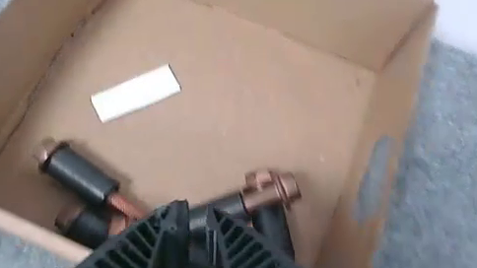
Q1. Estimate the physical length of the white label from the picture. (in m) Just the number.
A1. 0.05

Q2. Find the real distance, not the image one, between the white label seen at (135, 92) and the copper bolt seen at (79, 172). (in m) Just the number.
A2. 0.06

